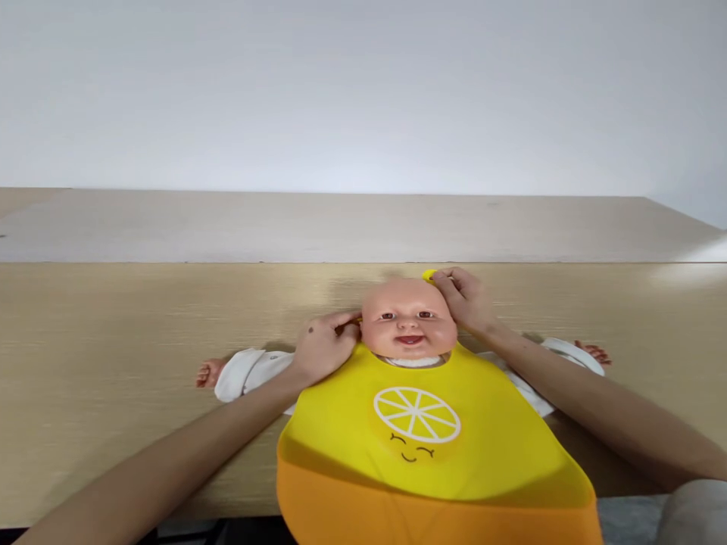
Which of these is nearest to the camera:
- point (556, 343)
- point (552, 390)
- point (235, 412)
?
point (235, 412)

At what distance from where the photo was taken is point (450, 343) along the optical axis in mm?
247

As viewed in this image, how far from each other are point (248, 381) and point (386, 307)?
0.188 metres

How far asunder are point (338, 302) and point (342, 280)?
0.060 meters

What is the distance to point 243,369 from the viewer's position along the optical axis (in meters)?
0.262

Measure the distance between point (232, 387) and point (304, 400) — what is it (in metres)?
0.093

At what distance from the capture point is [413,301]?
0.848 ft

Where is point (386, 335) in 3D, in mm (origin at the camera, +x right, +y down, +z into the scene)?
(23, 86, 242)

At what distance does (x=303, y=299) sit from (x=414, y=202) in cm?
45.6

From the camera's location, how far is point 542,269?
1.562ft

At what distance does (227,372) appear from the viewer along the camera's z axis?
259mm

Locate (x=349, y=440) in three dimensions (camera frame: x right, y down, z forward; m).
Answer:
(-0.012, 0.186, 0.196)

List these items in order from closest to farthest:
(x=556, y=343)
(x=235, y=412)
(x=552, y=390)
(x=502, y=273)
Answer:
1. (x=235, y=412)
2. (x=552, y=390)
3. (x=556, y=343)
4. (x=502, y=273)

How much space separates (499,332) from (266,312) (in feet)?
1.064

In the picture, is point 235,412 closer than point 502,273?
Yes

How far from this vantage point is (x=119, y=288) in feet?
1.234

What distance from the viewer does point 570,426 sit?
271 millimetres

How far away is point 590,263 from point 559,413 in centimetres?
41.0

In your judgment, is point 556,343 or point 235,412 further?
point 556,343

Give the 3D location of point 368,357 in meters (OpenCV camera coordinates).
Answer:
(0.005, 0.129, 0.270)

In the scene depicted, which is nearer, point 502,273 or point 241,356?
point 241,356

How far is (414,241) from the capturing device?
53.6 cm

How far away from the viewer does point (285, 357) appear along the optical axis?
292 millimetres
